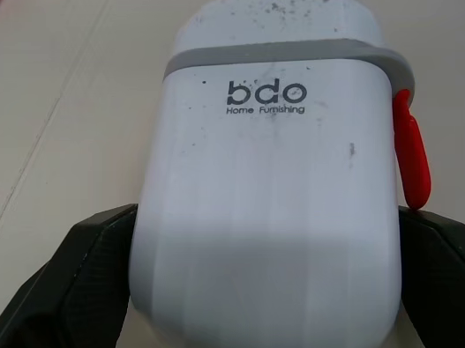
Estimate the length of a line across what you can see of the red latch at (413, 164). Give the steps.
Physical span ≈ 3.2 cm
Edge pixels: (398, 91), (422, 207)
Span in pixels = √((422 - 398)² + (207 - 91)²) = 118 px
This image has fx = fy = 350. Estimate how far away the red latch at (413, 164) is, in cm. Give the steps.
Distance = focal length · physical span / span in pixels = 350 · 3.2 / 118 = 9.5 cm
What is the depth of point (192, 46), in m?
0.095
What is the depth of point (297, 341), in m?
0.065
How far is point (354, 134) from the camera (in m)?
0.076
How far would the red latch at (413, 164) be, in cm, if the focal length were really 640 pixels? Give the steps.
Distance = focal length · physical span / span in pixels = 640 · 3.2 / 118 = 17.4 cm
